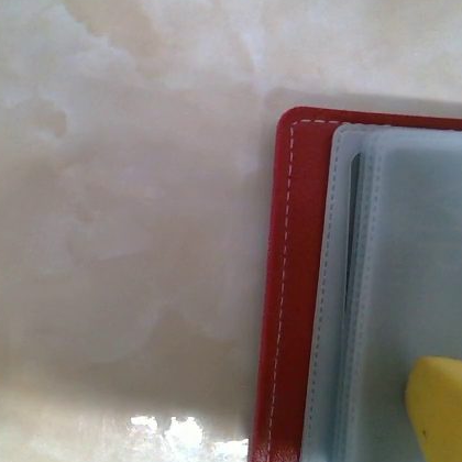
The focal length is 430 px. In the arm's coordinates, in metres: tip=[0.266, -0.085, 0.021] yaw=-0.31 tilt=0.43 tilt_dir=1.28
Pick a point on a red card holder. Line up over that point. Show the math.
Red card holder: at (305, 129)
Spot straight below the gripper: (193, 356)
Offset right in the image: about 0.025 m
Offset up in the image: about 0.054 m
Image right, in the arm's axes = (cos(yaw), sin(yaw)) = (cos(-0.31), sin(-0.31)) = (0.952, -0.305)
Image up, in the arm's axes = (-sin(yaw), cos(yaw)) = (0.305, 0.952)
Move = offset right * image right + offset up * image up = 0.025 * (0.952, -0.305) + 0.054 * (0.305, 0.952) = (0.040, 0.044) m
New position = tip + move = (0.266, -0.085) + (0.040, 0.044) = (0.306, -0.041) m
Length of the move = sqrt(0.040^2 + 0.044^2) = 0.059 m
Lined up already (within 0.02 m)? 0.059 >= 0.02, so no
